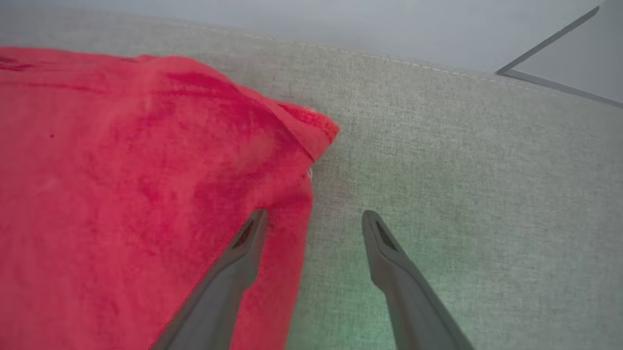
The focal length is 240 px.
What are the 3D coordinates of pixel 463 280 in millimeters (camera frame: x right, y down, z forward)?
(73, 42, 116)

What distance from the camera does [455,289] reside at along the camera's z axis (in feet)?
0.378

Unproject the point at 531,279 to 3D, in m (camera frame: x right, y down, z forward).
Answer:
(0.108, 0.043, 0.115)

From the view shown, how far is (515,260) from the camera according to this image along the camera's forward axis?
4.61 inches

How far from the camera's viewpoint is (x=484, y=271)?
0.116 meters

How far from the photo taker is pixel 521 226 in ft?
0.398

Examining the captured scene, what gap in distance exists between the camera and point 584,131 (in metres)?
0.138

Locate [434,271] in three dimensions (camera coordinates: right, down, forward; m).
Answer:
(0.059, 0.038, 0.117)

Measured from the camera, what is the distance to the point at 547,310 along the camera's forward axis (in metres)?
0.114

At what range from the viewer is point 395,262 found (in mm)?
78

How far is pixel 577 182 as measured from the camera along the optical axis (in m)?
0.129

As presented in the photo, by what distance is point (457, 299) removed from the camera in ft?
0.376

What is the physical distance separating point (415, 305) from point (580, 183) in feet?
0.467
